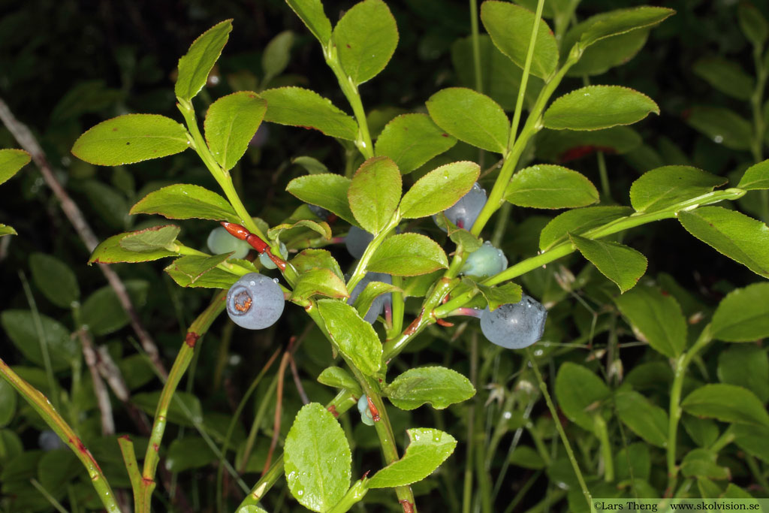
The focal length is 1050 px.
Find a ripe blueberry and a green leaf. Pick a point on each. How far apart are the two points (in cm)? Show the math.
Ripe blueberry: pixel (514, 324), depth ≈ 13.9 cm
Green leaf: pixel (599, 108), depth ≈ 14.8 cm
Difference across the image ≈ 3.2 cm
Depth difference = 14.8 - 13.9 = 0.9 cm
Straight-line distance = √(difference across the image² + depth difference²) = √(3.2² + 0.9²) = 3.3 cm
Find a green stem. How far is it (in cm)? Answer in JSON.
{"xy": [170, 390], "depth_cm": 14.5}
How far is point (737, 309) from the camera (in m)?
0.18
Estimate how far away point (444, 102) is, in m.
0.15
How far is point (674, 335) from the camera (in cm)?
18.4
